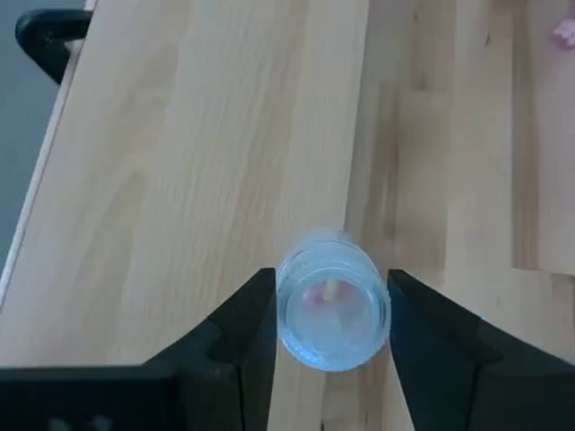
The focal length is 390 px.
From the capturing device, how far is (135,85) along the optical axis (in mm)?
266

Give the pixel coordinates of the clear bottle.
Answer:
[330,301]

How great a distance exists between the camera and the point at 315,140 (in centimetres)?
24.6

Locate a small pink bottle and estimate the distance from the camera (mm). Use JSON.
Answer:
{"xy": [568, 31], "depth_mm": 300}

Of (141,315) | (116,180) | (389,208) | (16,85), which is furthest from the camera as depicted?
(16,85)

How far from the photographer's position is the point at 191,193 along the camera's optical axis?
0.244 m

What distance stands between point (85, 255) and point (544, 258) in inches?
11.84

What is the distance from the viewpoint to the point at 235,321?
0.073 m

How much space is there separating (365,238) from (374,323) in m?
0.179

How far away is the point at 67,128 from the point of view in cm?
26.2

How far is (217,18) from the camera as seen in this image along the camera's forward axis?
27.5cm

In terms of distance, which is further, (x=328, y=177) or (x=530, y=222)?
(x=530, y=222)

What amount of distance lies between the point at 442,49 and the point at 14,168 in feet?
4.501

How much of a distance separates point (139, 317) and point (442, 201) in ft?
0.705

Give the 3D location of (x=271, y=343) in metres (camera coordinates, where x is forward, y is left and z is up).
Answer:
(0.088, 0.004, -0.029)

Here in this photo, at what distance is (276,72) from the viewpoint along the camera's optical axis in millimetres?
260

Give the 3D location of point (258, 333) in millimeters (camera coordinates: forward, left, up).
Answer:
(72, 5, -22)

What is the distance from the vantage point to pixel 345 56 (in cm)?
26.0
